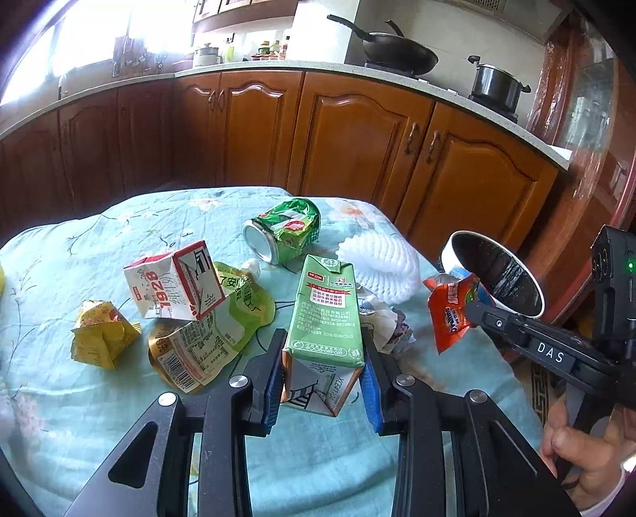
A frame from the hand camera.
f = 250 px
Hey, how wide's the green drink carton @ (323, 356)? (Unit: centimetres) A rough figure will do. 3 cm
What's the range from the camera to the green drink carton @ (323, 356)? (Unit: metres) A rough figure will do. 0.09 m
